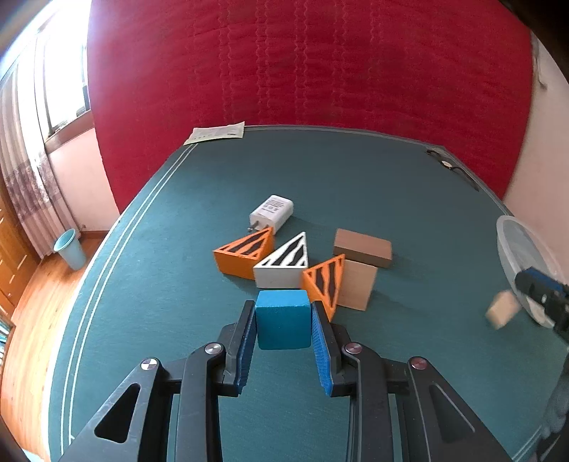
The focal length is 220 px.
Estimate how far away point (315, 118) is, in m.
0.52
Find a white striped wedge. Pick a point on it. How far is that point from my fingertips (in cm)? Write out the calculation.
Where the fingertips would meet: pixel (285, 307), depth ≈ 13.1 cm
White striped wedge: pixel (282, 265), depth ≈ 16.7 cm
Ahead = object depth − fingertip depth = 16.7 − 13.1 = 3.6 cm
Right of the fingertips ≈ -0.3 cm
Down from the fingertips ≈ -2.4 cm
Straight-line distance = √(ahead² + right² + down²) = √(3.6² + (-0.3)² + (-2.4)²) = 4.3 cm
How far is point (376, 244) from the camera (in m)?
0.20
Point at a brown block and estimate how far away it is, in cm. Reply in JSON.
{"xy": [362, 251], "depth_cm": 20.0}
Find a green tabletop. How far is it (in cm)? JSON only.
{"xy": [177, 284], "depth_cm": 18.6}
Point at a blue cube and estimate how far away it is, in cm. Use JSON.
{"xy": [282, 322], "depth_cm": 11.6}
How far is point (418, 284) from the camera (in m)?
0.19
